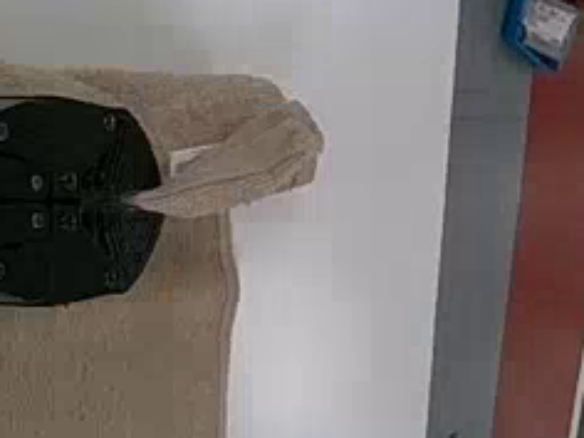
Question: Judging from the image, how far is pixel (377, 35) from pixel (473, 53)?
A. 5.0 ft B. 10.6 ft
Answer: A

Question: quick q: pixel (488, 357) under 20 ft from the cam?
A. No B. Yes
Answer: B

Question: closer to camera: pixel (377, 35) or pixel (473, 53)?
A. pixel (377, 35) B. pixel (473, 53)
Answer: A

Question: What's the distance to pixel (387, 176) from the camera position?
A. 0.8 ft B. 1.3 ft
Answer: B

Question: Does the gap between the lens and pixel (275, 223) exceed 3 ft?
A. No B. Yes
Answer: A

